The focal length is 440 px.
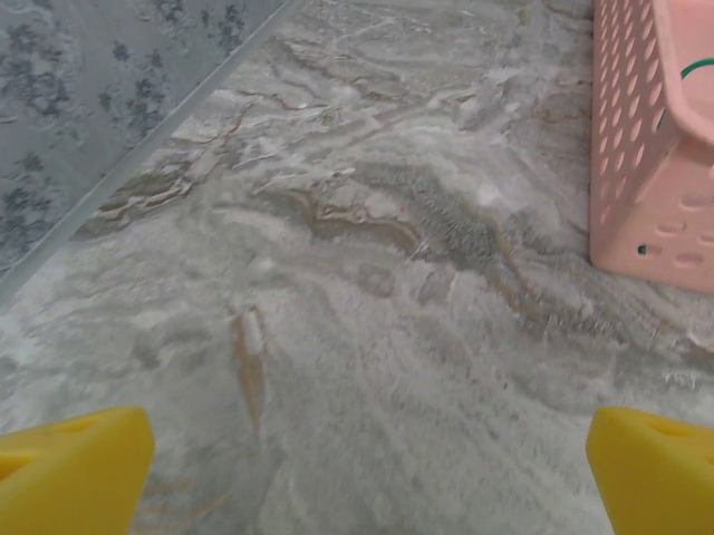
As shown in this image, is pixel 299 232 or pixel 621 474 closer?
pixel 621 474

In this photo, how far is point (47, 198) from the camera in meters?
0.267

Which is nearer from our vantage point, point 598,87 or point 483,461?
point 483,461

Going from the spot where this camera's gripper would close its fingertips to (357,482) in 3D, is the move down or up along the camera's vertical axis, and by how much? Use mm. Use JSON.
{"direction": "down", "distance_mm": 38}

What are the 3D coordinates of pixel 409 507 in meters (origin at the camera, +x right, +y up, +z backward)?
(0.016, -0.079, -0.144)

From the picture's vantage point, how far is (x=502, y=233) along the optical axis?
0.207 meters

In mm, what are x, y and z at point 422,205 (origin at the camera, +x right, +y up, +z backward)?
(30, 31, -217)

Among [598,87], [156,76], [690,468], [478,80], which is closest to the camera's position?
[690,468]

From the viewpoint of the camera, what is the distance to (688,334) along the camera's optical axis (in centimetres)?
17.6

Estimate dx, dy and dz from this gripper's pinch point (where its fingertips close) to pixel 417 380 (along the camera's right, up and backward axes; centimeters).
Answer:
(2.0, -0.8, -7.5)

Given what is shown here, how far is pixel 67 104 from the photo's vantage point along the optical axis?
0.261m

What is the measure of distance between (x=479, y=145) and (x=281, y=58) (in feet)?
0.489

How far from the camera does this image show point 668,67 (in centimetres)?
13.7

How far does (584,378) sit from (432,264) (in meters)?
0.076

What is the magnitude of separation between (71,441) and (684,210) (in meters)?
0.184

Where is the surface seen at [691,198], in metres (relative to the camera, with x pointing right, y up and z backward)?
(0.109, 0.023, -0.144)

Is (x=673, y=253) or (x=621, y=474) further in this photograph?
(x=673, y=253)

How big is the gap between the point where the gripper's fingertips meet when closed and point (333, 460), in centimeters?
6.9

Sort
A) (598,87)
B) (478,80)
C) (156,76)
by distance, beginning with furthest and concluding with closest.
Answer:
(156,76)
(478,80)
(598,87)

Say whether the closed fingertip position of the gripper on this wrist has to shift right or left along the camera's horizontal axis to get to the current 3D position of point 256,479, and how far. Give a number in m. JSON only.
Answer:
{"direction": "left", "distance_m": 0.038}

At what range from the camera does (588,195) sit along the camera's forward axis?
21.9cm

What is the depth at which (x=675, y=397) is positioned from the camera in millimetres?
162

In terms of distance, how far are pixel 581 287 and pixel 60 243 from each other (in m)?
0.243

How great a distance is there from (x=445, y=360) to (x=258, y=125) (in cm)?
17.3

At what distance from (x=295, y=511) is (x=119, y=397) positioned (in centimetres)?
8.0

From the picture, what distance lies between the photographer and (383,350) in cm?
17.5

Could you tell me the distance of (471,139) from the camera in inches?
9.60
